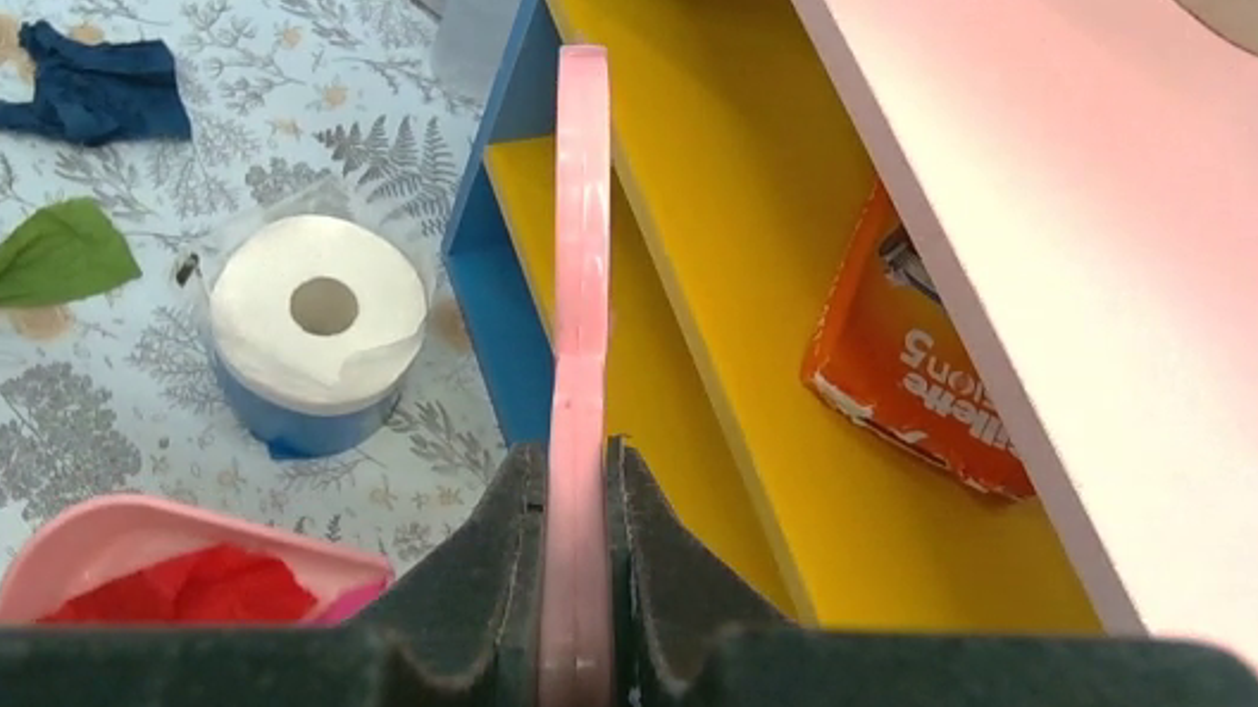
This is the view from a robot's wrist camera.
To slide the paper roll @ (315,310) horizontally in the image until it touches the pink brush @ (582,286), which way does the paper roll @ (315,310) move, right or left?
[A] right
[B] left

[A] right

If a vertical crop line were drawn between the pink brush @ (582,286) and the loose green scrap @ (5,251), which side, left or right, should you keep to retain the loose green scrap @ (5,251)?
[A] left
[B] right

[A] left

If the aim is to nudge the paper roll @ (315,310) so it ends up nearer the loose green scrap @ (5,251), should the gripper contact the paper roll @ (315,310) on its right or left side from the camera's perspective?
[A] left
[B] right

[B] right

If the items were listed from top to bottom as they appear in the image, would the paper roll @ (315,310) come after the dark blue scrap @ (89,89)?
[A] yes
[B] no

[A] yes

Under the rule 'ignore the pink brush @ (582,286) unless it is the nearer of it and the dark blue scrap @ (89,89) to the lens', is the pink brush @ (582,286) ignored?
[A] yes
[B] no

[B] no

